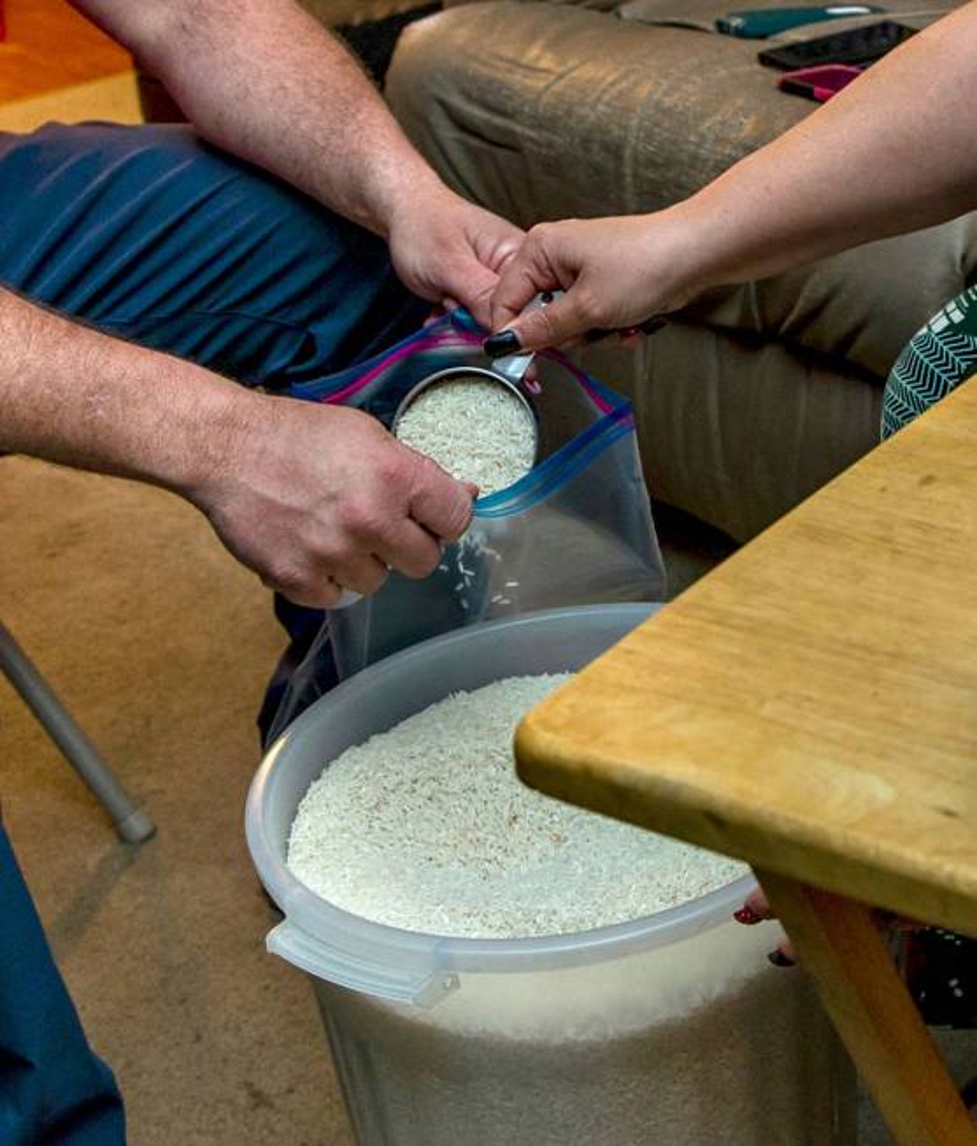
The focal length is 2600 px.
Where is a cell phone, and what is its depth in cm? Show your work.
Location: (839, 46)
Edge pixels: (760, 62), (914, 32)
Span in the image = √((914 - 760)² + (62 - 32)²) = 157 px
Real span ≈ 11.6 cm
Depth = focal length × real span / span in the image = 2600 × 11.6 / 157 = 192.1 cm
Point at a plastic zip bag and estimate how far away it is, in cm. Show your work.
Location: (509, 525)
Edge pixels: (274, 722), (628, 402)
Span in the image = √((628 - 274)² + (722 - 402)²) = 477 px
Real span ≈ 27.5 cm
Depth = focal length × real span / span in the image = 2600 × 27.5 / 477 = 149.9 cm
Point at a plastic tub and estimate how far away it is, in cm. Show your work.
Location: (558, 995)
Edge pixels: (269, 753), (848, 1143)
Span in the image = √((848 - 269)² + (1143 - 753)²) = 698 px
Real span ≈ 34.5 cm
Depth = focal length × real span / span in the image = 2600 × 34.5 / 698 = 128.5 cm
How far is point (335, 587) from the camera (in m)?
1.379
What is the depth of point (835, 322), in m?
1.785
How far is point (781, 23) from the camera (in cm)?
205.4
